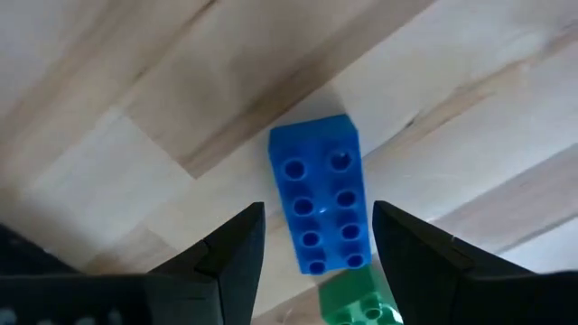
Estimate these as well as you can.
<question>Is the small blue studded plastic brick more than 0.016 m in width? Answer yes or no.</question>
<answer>yes</answer>
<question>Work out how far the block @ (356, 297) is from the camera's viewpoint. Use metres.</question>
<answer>Its depth is about 0.143 m.</answer>
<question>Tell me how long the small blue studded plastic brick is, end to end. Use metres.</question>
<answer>I'd guess 0.063 m.</answer>
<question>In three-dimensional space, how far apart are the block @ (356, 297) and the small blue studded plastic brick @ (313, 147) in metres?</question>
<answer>Somewhere around 0.087 m.</answer>
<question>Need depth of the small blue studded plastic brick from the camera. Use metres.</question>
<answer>It's roughly 0.099 m from the lens.</answer>
